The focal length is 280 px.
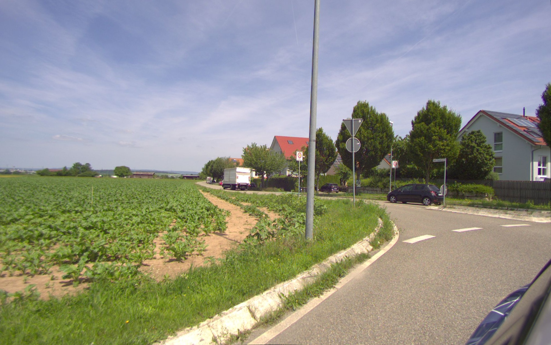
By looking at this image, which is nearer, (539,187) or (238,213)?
(238,213)

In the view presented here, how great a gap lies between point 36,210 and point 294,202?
13.4 m

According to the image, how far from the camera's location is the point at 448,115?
2354cm

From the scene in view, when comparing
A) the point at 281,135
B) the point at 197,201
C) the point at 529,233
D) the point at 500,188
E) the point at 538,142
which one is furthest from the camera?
the point at 281,135

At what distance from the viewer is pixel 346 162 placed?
100 feet

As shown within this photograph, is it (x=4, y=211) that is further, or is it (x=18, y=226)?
(x=4, y=211)

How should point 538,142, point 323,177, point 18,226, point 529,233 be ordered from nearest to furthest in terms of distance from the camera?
point 529,233, point 18,226, point 538,142, point 323,177

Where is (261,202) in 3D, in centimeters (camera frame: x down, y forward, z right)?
(230, 2047, -77)

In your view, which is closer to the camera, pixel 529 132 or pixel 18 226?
pixel 18 226

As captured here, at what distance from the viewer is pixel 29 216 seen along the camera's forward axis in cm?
1031

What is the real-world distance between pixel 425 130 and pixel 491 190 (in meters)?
8.67

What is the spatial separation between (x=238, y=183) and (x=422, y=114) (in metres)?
28.3

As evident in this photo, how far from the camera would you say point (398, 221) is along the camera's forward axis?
32.0 ft

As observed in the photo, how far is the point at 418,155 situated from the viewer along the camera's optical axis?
961 inches

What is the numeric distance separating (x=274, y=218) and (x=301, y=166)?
3413 centimetres

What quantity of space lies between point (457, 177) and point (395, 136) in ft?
25.6

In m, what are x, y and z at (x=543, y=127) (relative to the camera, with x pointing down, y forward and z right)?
(-2.45, 17.23, 16.46)

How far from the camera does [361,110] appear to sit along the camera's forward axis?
30.3 metres

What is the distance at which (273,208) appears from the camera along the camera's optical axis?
1773 centimetres

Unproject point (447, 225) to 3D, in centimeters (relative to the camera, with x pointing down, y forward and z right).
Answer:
(178, 941, 580)

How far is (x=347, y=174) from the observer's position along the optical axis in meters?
56.0

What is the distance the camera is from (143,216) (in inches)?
421

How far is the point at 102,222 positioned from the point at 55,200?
13.4m
